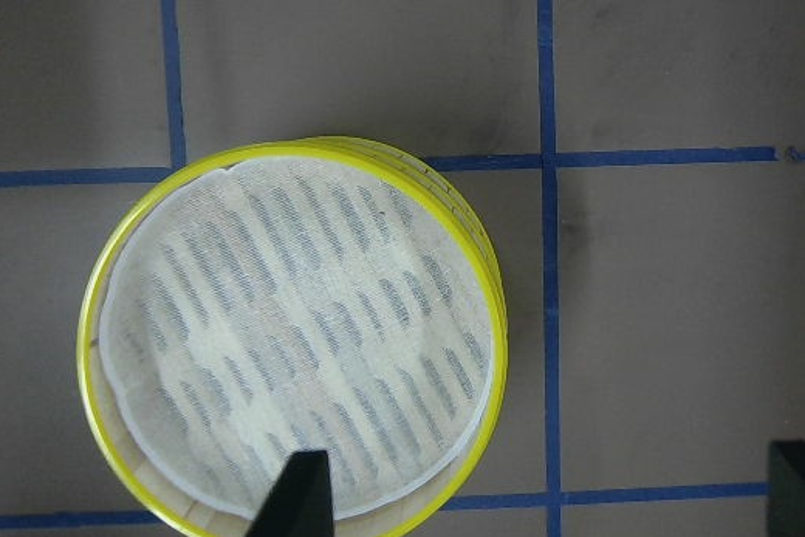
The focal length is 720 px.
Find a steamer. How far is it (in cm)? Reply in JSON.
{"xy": [296, 345], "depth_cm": 41.2}
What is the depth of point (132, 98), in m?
0.468
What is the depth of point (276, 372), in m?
0.413
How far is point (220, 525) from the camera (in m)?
0.397
